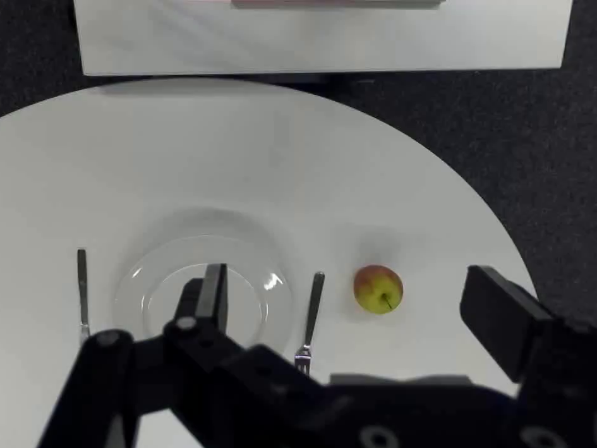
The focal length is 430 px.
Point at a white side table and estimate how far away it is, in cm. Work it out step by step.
Position in the image: (315, 45)
Opposite edges: (79, 38), (566, 38)
Size in pixels = 566 - 79 = 487 px
Real size: about 58.6 cm
Depth = focal length * real size / size in pixels = 430 * 58.6 / 487 = 51.7 cm
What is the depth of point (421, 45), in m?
0.525
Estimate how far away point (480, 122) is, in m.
1.328
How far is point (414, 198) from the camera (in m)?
0.614
